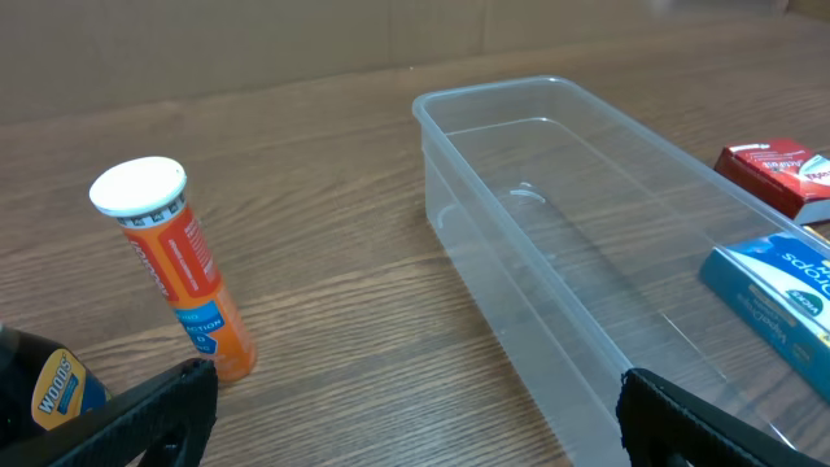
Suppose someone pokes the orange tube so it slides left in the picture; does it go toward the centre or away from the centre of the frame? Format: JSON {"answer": "away from the centre"}
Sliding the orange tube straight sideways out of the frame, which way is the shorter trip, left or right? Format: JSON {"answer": "left"}
